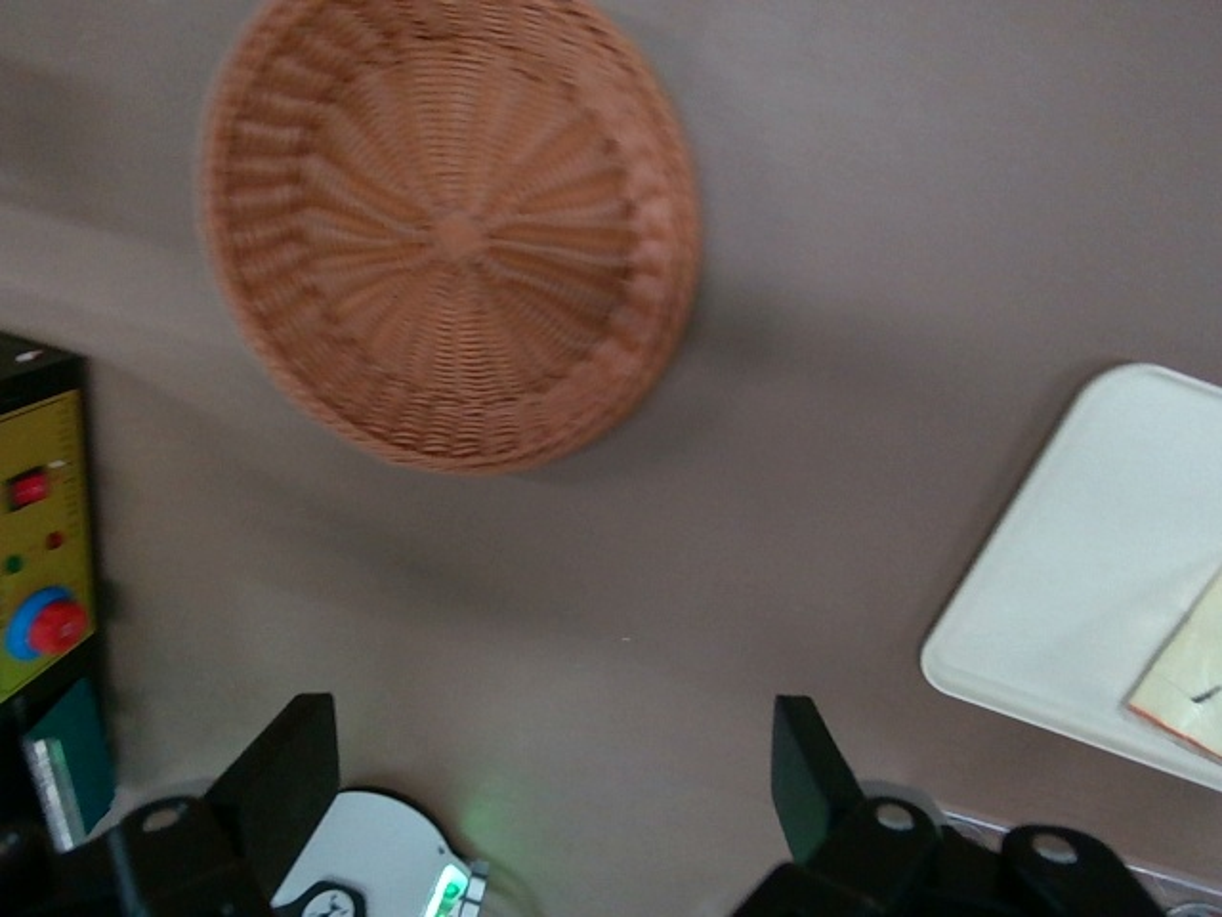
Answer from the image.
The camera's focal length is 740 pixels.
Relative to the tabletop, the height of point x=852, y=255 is 0.000 meters.
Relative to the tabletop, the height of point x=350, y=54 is 0.022 meters.
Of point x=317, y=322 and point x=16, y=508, point x=317, y=322 is lower.
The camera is 0.479 meters above the tabletop.
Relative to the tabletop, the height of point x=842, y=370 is 0.000 meters.
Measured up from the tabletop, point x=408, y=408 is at 0.028 meters.
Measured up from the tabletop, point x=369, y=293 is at 0.016 meters.
